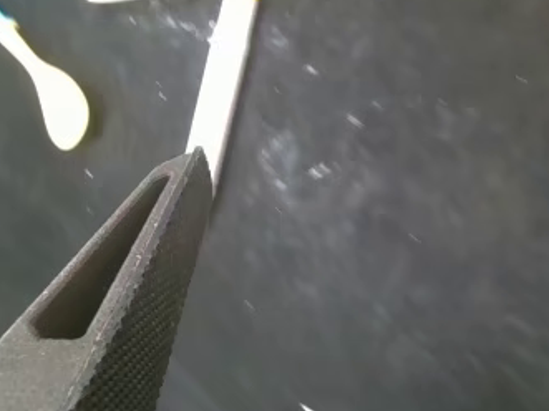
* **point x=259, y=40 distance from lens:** 12 inches
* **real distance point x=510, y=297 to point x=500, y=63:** 5 inches
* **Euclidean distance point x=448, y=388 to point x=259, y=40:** 9 inches
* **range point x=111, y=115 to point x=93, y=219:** 3 inches
